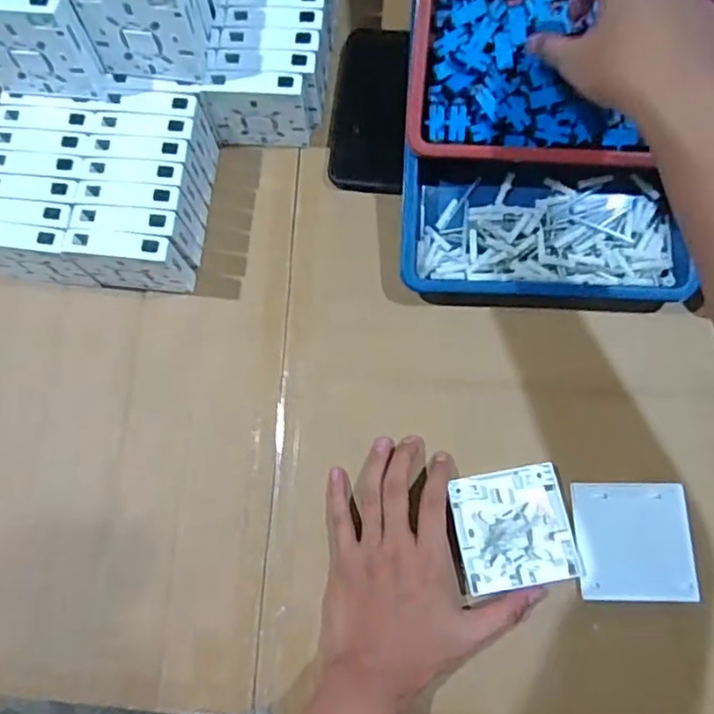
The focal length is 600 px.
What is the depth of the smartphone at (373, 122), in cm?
56.3
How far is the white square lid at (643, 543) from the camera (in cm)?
46.8
